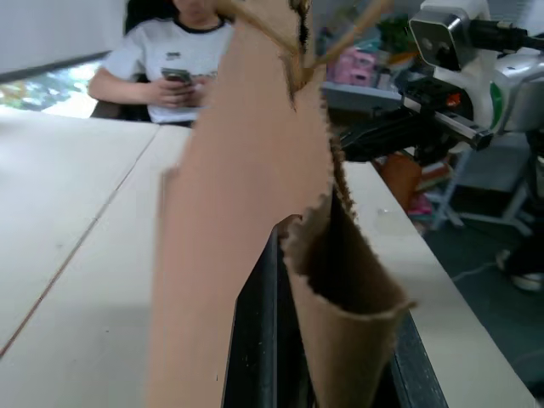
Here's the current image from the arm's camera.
(1) Please report the distance between the lens and the seated person @ (183, 59).
Solution: 101.2 cm.
(2) Can you tell how far the point at (442, 273) is from the camera?
Solution: 37.3 cm.
(3) So how far away from us is the point at (65, 308) in this picture?
Solution: 27.0 cm.
(4) Which is the more distant of the point at (161, 53) and the point at (443, 33)?
Solution: The point at (161, 53).
(5) For the point at (432, 256) and the point at (184, 26), whose distance to the camera is larger?
Solution: The point at (184, 26).
(6) Length of the straight line joining the seated person @ (183, 59) and the point at (184, 26)?
Solution: 10.1 cm.
